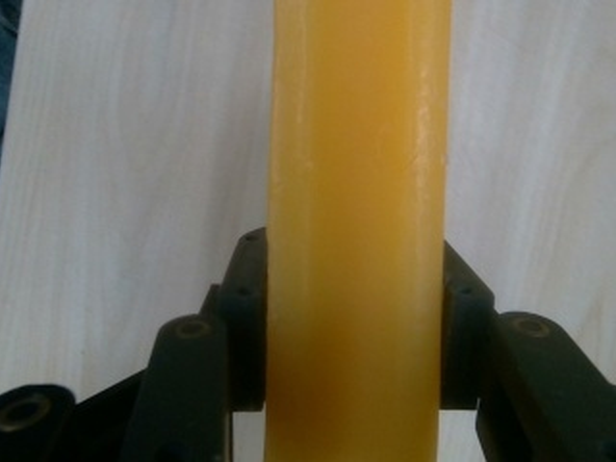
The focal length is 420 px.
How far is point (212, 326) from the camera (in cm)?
6.9
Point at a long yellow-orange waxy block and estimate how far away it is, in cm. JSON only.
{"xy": [360, 49], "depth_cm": 6.7}
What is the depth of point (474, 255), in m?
0.174
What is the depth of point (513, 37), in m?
0.164
